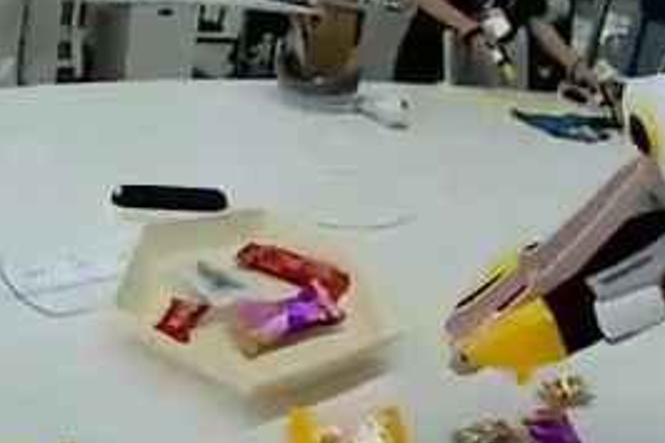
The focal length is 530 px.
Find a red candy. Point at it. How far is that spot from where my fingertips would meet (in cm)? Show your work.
Where the fingertips would meet: pixel (365, 405), depth ≈ 12.4 cm
Red candy: pixel (261, 259), depth ≈ 43.7 cm
Forward = object depth - fingertip depth = 43.7 - 12.4 = 31.3 cm
Right of the fingertips ≈ -9.3 cm
Down from the fingertips ≈ -0.2 cm
Total distance = √(forward² + right² + down²) = √(31.3² + (-9.3)² + (-0.2)²) = 32.7 cm
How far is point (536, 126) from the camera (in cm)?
122.9
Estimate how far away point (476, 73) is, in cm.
158.8
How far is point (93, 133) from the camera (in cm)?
64.9
